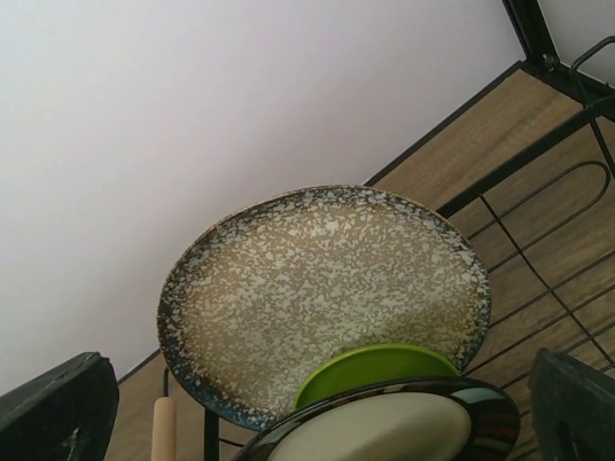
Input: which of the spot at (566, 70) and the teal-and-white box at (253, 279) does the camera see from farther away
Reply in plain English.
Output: I can't find the teal-and-white box in this picture.
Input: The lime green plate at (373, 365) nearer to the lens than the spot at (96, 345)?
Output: Yep
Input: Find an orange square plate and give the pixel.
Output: I don't see an orange square plate.
